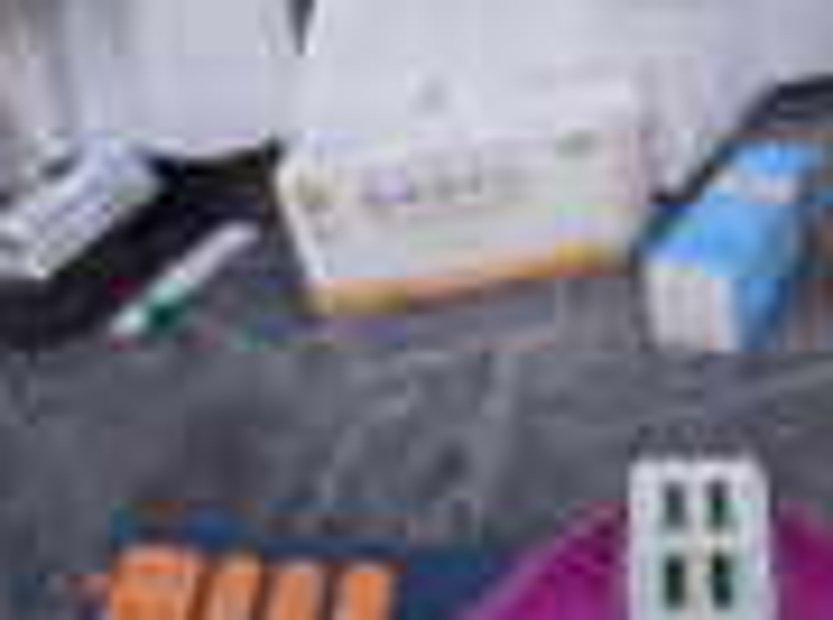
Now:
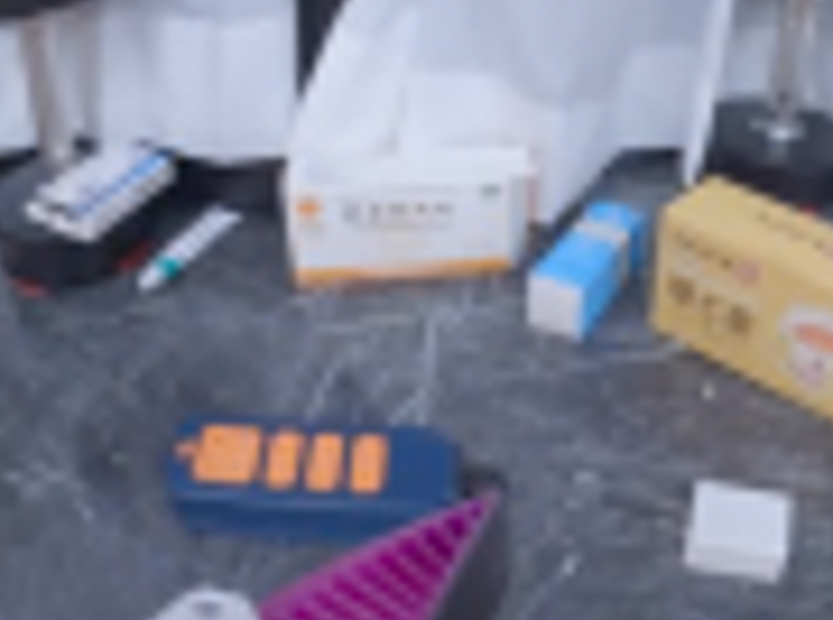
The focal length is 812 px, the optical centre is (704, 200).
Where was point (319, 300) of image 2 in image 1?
[349, 332]
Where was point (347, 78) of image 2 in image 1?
[355, 11]
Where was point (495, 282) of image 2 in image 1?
[604, 278]
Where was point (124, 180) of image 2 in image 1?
[86, 198]
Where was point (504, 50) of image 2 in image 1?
out of view
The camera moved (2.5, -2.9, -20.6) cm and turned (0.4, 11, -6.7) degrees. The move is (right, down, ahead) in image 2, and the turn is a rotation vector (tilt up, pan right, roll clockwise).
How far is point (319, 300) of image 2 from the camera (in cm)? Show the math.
Match in image 1: (349, 332)
Lens distortion: too large to triangulate
Depth ≈ 54.1 cm
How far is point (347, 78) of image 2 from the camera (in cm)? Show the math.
Match in image 1: (355, 11)
Lens distortion: too large to triangulate
Depth ≈ 55.0 cm
